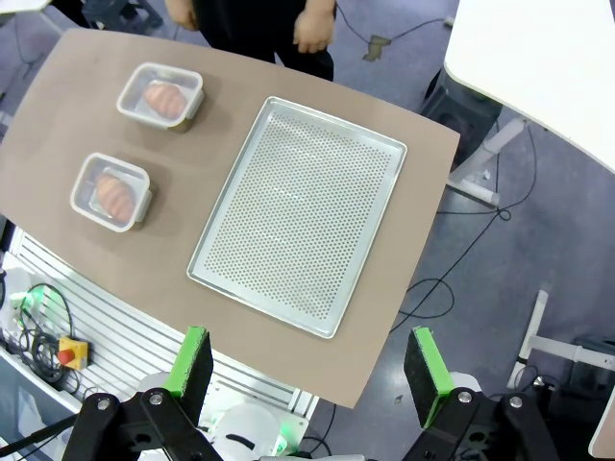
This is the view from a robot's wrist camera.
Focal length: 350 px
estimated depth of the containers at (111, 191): 65.9 cm
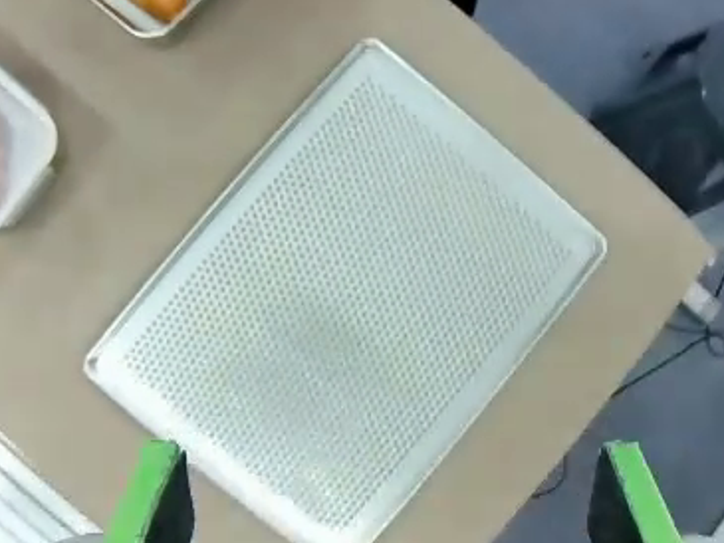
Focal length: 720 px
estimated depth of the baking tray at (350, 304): 64.7 cm
